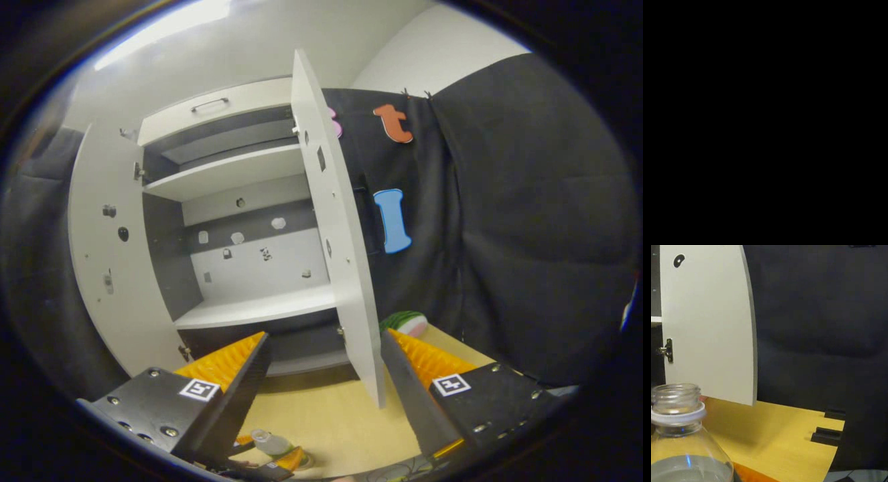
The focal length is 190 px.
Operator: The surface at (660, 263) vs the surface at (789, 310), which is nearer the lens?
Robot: The surface at (660, 263).
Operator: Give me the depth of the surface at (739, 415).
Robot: 60.1 cm.
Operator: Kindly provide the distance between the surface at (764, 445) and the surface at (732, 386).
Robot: 22.2 cm.
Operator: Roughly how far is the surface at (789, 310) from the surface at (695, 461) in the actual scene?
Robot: 113.8 cm.
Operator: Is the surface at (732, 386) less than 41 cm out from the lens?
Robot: Yes.
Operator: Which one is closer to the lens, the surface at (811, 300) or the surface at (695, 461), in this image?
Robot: The surface at (695, 461).
